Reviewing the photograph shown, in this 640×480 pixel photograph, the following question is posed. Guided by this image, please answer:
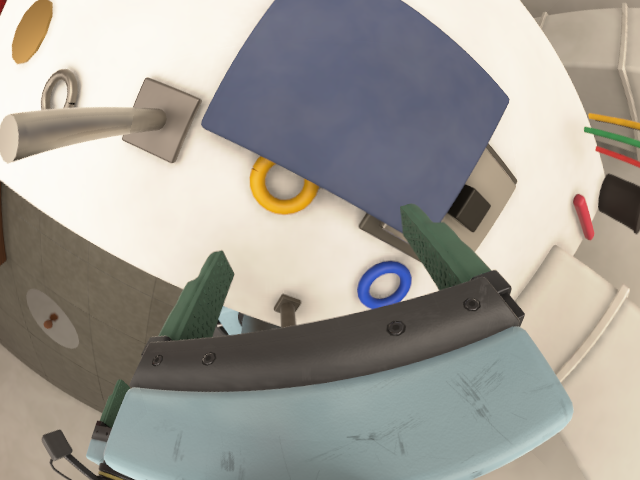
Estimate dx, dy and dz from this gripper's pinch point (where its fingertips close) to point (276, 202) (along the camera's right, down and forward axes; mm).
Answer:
(-38, -38, 93)

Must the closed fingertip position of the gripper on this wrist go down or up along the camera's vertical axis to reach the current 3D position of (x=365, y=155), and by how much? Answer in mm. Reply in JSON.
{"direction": "up", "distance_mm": 74}

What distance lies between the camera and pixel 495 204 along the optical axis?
0.900ft

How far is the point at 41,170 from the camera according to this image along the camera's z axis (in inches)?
7.14

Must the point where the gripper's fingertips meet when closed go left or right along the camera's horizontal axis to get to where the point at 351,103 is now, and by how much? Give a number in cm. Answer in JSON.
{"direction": "right", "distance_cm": 3.1}

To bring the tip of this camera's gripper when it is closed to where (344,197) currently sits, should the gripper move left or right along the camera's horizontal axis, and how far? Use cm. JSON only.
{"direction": "right", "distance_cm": 2.7}

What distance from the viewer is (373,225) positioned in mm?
278

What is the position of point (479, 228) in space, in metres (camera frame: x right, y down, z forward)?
(0.206, -0.015, 0.286)

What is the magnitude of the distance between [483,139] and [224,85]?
25.0 cm

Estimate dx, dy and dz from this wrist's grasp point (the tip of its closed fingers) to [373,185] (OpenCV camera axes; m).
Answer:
(0.053, -0.050, 0.069)

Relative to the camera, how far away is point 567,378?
23.9cm

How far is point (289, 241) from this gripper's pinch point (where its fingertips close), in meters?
0.13

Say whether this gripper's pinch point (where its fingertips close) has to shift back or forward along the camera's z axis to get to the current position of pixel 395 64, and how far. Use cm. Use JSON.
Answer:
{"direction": "forward", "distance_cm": 2.5}

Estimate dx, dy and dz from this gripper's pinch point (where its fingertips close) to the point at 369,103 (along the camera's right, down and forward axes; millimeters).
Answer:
(47, -116, 39)

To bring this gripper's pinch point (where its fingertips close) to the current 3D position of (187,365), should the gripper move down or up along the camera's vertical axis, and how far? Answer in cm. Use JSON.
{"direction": "down", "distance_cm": 3.4}

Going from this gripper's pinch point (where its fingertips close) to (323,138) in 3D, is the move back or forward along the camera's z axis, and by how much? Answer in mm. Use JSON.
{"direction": "forward", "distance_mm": 49}

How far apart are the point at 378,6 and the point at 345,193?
180mm

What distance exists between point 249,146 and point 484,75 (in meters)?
0.24

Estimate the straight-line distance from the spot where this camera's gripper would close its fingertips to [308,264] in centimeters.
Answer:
14.7

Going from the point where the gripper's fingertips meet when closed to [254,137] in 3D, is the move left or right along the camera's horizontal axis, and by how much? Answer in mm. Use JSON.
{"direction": "left", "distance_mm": 49}
